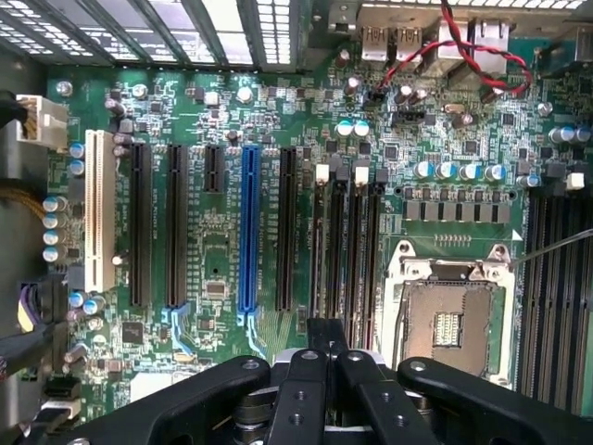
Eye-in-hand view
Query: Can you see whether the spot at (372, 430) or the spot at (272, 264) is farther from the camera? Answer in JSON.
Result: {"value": "spot at (272, 264)"}
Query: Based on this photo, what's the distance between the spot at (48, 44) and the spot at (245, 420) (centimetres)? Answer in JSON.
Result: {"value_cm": 19.4}
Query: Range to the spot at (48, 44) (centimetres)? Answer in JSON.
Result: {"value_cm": 17.6}
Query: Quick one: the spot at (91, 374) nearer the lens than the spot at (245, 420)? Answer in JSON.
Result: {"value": false}
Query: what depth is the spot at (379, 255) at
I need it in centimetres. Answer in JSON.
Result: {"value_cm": 21.0}
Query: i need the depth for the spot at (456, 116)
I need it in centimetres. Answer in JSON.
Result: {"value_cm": 20.6}
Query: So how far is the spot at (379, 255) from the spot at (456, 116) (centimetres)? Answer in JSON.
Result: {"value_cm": 9.0}
